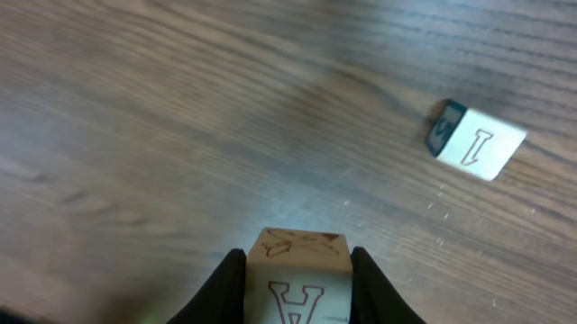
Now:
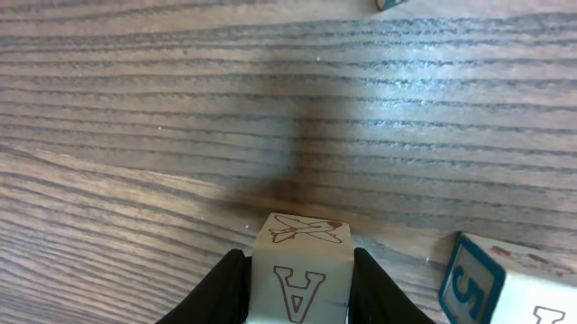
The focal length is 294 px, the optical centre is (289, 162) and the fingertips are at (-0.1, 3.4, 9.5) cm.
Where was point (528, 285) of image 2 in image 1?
[478, 117]
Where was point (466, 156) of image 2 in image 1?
[468, 46]
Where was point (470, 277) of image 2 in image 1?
[447, 120]
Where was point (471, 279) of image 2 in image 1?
[448, 121]
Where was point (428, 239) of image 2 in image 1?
[428, 102]
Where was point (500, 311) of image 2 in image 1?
[457, 133]
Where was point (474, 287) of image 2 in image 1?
[448, 124]
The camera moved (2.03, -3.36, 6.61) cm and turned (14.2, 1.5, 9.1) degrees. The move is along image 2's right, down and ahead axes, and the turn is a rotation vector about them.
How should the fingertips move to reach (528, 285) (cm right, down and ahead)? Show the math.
Same point in image 1: (478, 117)
Lens distortion: small
With the camera's turn undone = (478, 117) rotated by (-14.2, -1.5, -9.1) degrees = (460, 162)
Disparity in y = 162 - 285 = -123 px
Pixels from centre = 162 - 162 = 0 px
Depth = (focal length · move down - pixels from centre · move ahead) / disparity = (294 · (-3.36) - 0 · 6.61) / (-123) = (-987.84 - 0) / (-123) = -987.84 / (-123) = 8.0 cm
Right of the camera = (x - centre x) · depth / focal length = (528 - 289) · 8.0 / 294 = 6.5 cm
Down from the camera = (y - centre y) · depth / focal length = (285 - 162) · 8.0 / 294 = 3.3 cm
From the fingertips = (right, down, depth) - fingertips = (6.5, 3.3, 8.0) - (-0.1, 3.4, 9.5) = (6.6, -0.1, -1.5) cm
Would the fingertips close on that exact spot? no
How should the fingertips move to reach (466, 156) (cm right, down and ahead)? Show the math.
Same point in image 1: (468, 46)
Lens distortion: small
With the camera's turn undone = (468, 46) rotated by (-14.2, -1.5, -9.1) degrees = (432, 102)
Disparity in y = 102 - 156 = -54 px
Pixels from centre = 102 - 162 = -60 px
Depth = (focal length · move down - pixels from centre · move ahead) / disparity = (294 · (-3.36) - (-60) · 6.61) / (-54) = (-987.84 - (-396.6)) / (-54) = -591.24 / (-54) = 10.9 cm
Right of the camera = (x - centre x) · depth / focal length = (466 - 289) · 10.9 / 294 = 6.6 cm
Down from the camera = (y - centre y) · depth / focal length = (156 - 162) · 10.9 / 294 = -0.2 cm
From the fingertips = (right, down, depth) - fingertips = (6.6, -0.2, 10.9) - (-0.1, 3.4, 9.5) = (6.7, -3.6, 1.4) cm
Would the fingertips close on that exact spot? no
